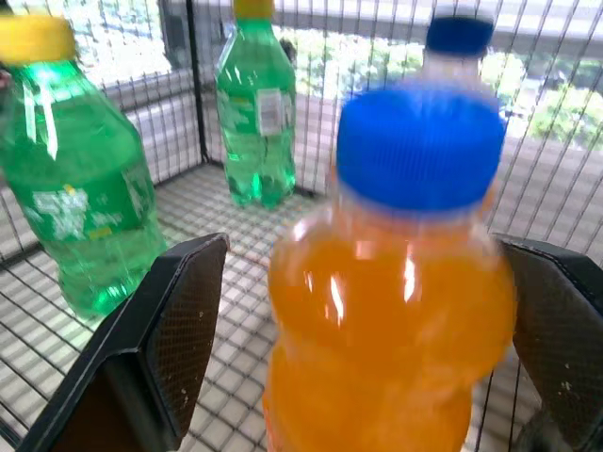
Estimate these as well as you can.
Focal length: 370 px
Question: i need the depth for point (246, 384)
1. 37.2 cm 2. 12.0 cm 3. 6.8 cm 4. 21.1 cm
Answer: 4

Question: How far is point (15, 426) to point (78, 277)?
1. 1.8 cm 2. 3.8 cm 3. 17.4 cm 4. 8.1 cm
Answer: 4

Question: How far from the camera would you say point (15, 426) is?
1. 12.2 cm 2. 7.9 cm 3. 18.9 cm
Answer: 3

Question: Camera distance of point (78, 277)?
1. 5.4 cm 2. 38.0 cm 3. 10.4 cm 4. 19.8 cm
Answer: 4

